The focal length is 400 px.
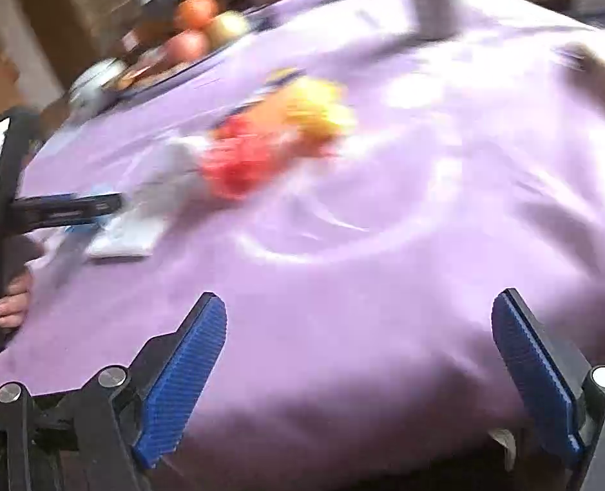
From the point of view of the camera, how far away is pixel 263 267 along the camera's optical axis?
9.11 inches

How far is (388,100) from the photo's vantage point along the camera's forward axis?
1.049ft

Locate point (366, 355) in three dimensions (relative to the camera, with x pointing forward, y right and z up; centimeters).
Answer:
(16.5, 2.7, -4.8)

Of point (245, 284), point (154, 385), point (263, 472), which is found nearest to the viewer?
point (154, 385)

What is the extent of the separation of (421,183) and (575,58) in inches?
7.45

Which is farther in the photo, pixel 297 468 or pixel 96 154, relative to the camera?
pixel 96 154

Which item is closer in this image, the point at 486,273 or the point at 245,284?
the point at 486,273

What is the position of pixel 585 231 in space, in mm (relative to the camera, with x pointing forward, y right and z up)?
(149, 130, 3)

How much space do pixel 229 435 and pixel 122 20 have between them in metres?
3.380

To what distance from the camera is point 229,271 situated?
0.241m

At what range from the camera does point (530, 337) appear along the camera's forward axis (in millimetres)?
84

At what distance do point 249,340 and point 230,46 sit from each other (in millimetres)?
602

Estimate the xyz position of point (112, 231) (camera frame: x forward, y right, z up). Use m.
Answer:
(0.339, -0.178, 0.007)

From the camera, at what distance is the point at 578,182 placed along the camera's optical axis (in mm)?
171

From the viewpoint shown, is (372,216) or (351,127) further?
(351,127)

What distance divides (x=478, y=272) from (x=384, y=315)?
47mm

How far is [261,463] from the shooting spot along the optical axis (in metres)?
0.177

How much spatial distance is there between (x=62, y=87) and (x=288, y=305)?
9.528 ft

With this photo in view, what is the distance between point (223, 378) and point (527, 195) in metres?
0.182

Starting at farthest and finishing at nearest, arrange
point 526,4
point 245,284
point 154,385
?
1. point 526,4
2. point 245,284
3. point 154,385

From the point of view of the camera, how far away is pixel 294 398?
0.167 m

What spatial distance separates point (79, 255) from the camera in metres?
0.346

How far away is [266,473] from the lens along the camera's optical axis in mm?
182
